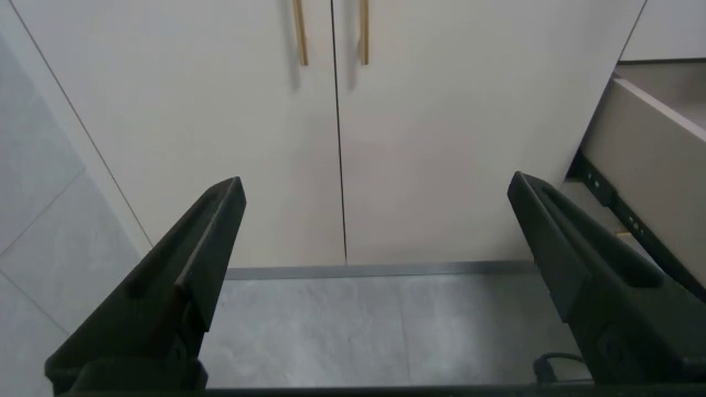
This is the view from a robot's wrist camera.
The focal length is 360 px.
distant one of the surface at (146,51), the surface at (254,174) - the surface at (254,174)
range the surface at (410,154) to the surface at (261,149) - 257 millimetres
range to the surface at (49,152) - 534 millimetres
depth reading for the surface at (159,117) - 558 millimetres
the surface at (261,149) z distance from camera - 609 millimetres
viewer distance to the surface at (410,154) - 632 millimetres
